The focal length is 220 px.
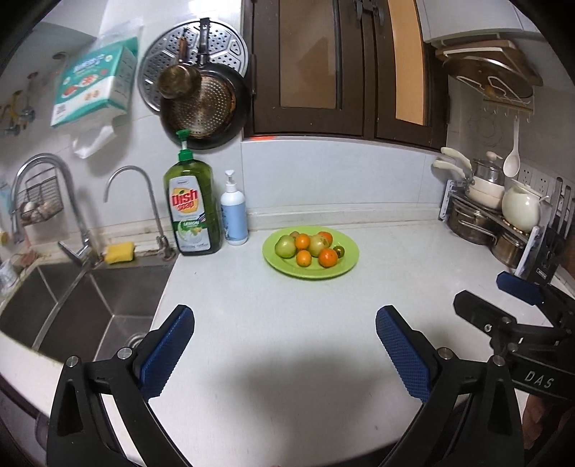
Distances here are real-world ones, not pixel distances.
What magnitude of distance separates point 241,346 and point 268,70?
0.657 meters

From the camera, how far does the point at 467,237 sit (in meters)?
0.567

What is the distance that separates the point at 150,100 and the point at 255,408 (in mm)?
670

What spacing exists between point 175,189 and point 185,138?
115 millimetres

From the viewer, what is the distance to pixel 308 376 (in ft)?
0.839

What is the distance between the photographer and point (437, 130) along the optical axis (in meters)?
0.612

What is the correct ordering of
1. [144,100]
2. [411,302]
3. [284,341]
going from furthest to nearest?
[144,100] → [411,302] → [284,341]

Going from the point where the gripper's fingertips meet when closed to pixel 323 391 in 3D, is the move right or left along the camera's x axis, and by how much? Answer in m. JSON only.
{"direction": "right", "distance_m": 0.050}

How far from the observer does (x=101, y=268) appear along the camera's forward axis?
1.564ft

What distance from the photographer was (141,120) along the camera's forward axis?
16.60 inches

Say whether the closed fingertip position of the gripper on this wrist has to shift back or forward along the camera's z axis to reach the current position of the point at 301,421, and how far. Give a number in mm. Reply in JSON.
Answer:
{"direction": "forward", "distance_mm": 69}

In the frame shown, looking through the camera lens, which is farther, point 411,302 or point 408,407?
point 411,302

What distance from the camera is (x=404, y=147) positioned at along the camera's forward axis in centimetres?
60.1

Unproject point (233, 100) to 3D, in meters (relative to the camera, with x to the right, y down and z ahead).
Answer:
(-0.117, -0.326, 0.414)

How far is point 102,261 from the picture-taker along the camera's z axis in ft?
1.625

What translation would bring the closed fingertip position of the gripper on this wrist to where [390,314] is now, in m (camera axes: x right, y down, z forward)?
(0.052, 0.000, -0.035)

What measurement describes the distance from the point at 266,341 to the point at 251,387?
7.9 cm

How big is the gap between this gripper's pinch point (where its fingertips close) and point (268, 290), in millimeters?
285

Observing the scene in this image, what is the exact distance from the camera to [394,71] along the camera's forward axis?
493mm

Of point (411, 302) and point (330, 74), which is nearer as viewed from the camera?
point (411, 302)

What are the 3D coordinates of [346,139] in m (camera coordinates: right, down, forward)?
(0.181, -0.308, 0.581)

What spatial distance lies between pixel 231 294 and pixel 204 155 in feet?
1.168

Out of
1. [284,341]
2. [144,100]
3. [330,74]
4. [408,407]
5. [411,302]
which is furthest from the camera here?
[330,74]

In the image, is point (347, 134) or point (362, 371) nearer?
point (362, 371)

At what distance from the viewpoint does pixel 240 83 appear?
0.407m

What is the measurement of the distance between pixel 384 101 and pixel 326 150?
0.292 meters

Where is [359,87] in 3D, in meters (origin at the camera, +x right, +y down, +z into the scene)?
(0.228, -0.479, 0.523)
